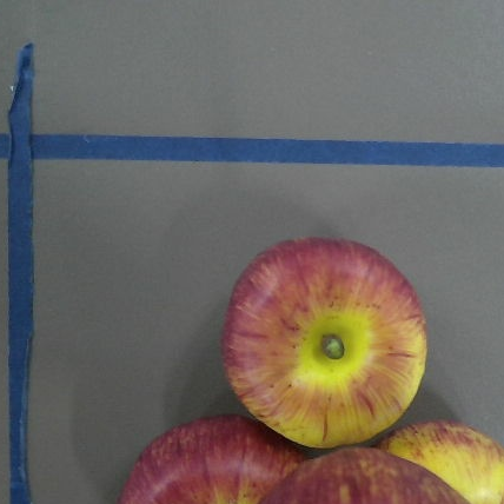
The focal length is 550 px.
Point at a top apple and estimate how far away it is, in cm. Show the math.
Position in the image: (324, 346)
Edges: (323, 238), (323, 446)
Size in pixels = 446 - 238 = 208 px
Actual size ≈ 6.3 cm
Depth = focal length * actual size / size in pixels = 550 * 6.3 / 208 = 16.7 cm
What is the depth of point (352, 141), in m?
0.218
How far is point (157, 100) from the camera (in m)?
0.214
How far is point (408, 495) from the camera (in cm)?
12.4
